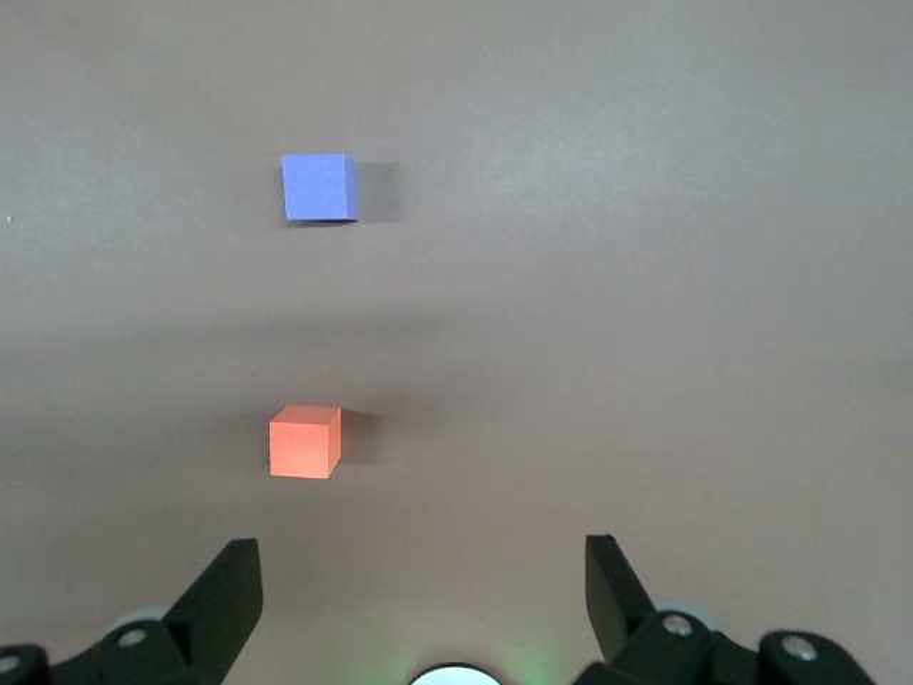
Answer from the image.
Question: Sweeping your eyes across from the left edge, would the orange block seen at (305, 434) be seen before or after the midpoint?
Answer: before

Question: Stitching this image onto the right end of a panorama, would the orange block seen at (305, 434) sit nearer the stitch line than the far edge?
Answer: yes

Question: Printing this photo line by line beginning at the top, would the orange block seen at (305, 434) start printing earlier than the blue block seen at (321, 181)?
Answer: no

